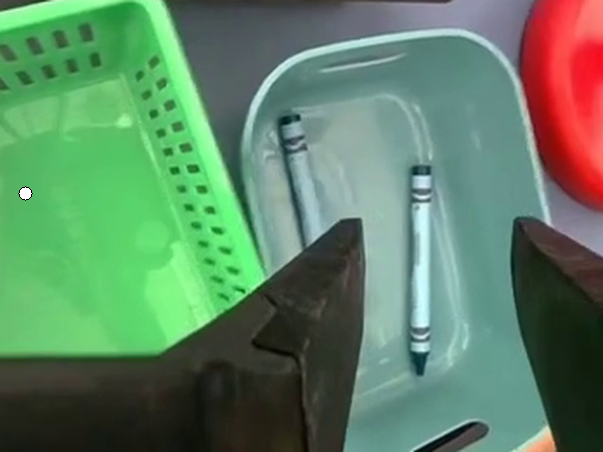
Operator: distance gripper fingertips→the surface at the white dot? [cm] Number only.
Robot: 15.5
